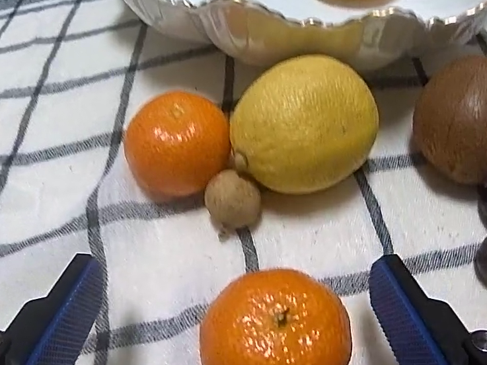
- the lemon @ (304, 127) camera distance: 6 inches
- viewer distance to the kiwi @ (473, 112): 6 inches
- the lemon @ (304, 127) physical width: 2 inches
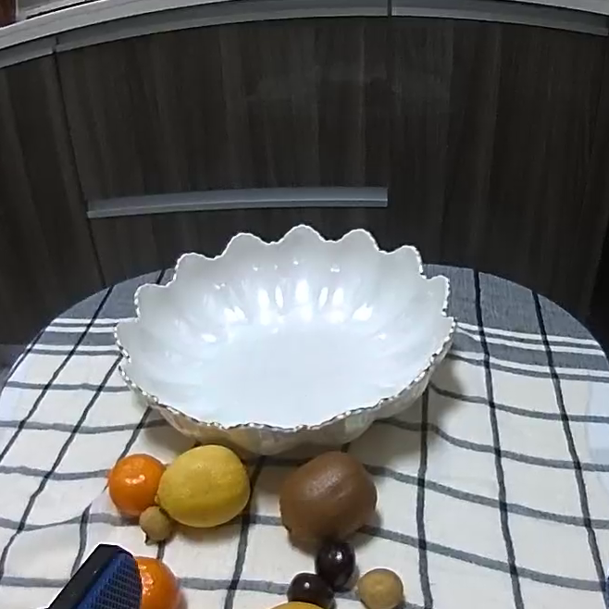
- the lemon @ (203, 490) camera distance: 14 inches
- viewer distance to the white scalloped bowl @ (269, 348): 21 inches
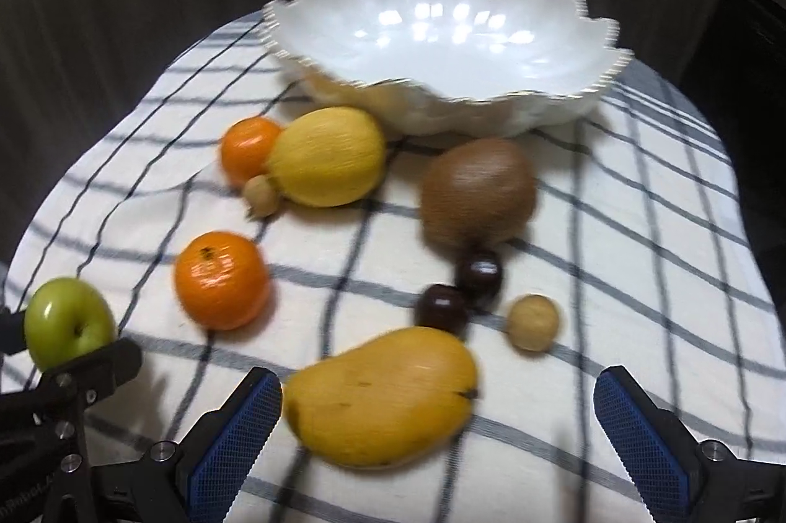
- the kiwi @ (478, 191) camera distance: 7 inches
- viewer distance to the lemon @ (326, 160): 7 inches
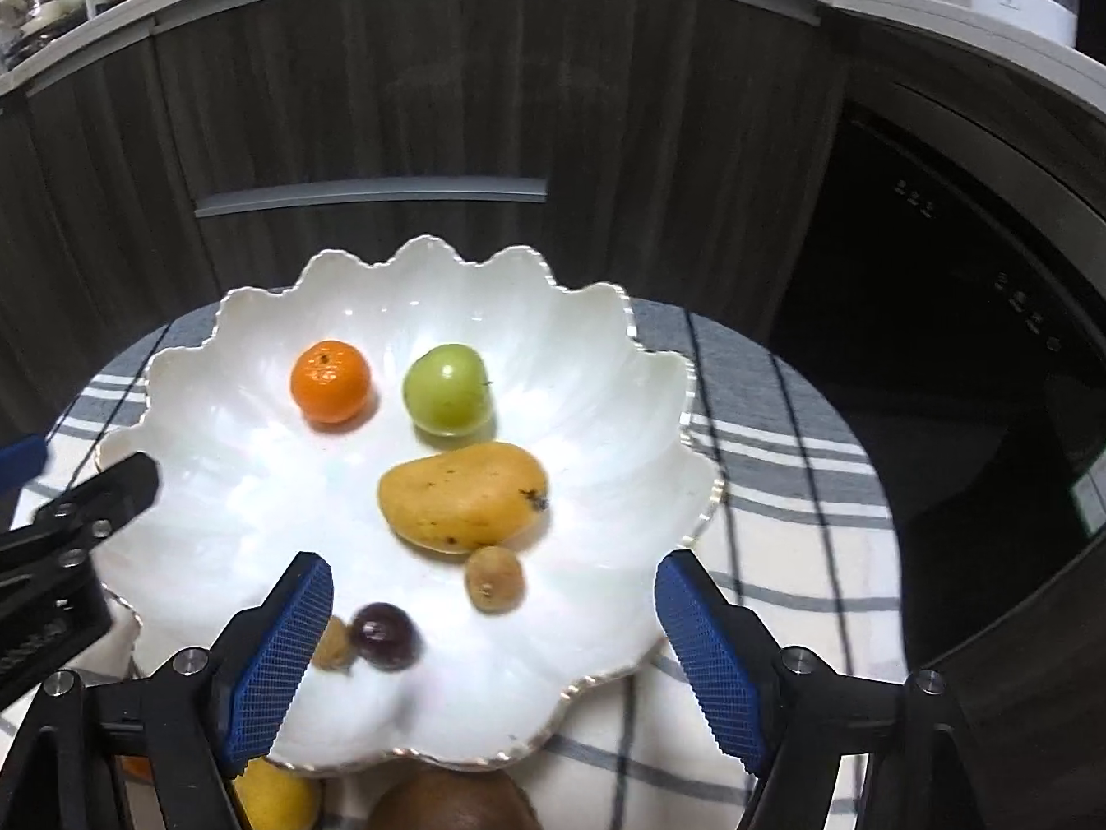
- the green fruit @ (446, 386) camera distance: 10 inches
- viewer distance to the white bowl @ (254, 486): 10 inches
